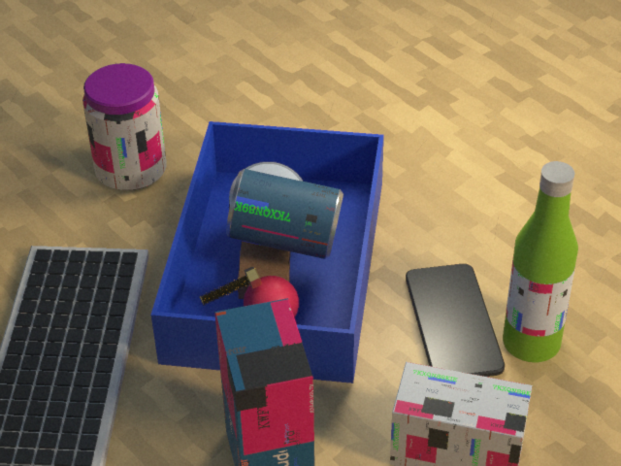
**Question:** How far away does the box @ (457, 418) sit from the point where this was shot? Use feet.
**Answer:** 3.9 ft

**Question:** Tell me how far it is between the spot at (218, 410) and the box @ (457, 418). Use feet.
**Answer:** 0.8 ft

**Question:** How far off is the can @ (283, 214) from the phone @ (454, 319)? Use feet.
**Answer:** 0.7 ft

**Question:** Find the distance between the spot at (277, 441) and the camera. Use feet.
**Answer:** 3.8 ft

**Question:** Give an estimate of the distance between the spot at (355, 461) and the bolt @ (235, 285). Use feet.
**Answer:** 0.7 ft

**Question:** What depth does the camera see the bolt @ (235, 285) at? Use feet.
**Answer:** 4.3 ft

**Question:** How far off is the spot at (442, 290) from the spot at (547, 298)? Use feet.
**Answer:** 0.5 ft

